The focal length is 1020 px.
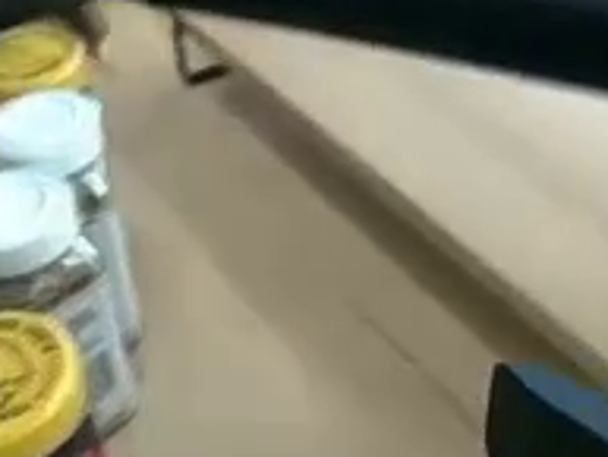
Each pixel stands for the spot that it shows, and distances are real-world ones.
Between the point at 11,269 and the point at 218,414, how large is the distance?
0.376 ft

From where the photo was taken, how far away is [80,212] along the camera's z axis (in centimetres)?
36.2

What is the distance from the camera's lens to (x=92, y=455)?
278mm

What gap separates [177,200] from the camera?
19.69 inches

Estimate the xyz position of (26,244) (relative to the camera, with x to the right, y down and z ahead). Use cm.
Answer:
(-8.7, 0.5, 31.0)

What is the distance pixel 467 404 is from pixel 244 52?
0.737 ft

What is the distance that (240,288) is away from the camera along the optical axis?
0.45 m

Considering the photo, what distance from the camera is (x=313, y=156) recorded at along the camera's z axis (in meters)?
0.52

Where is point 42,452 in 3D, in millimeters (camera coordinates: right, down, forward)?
(-68, 58, 258)

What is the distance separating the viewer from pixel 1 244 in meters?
0.31

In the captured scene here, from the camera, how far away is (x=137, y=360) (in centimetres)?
41.5

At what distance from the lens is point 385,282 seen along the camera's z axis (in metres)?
0.44

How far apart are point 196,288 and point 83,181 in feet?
0.34

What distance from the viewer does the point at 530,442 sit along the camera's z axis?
100 mm

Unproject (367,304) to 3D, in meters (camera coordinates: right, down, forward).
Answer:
(0.024, 0.032, 0.434)
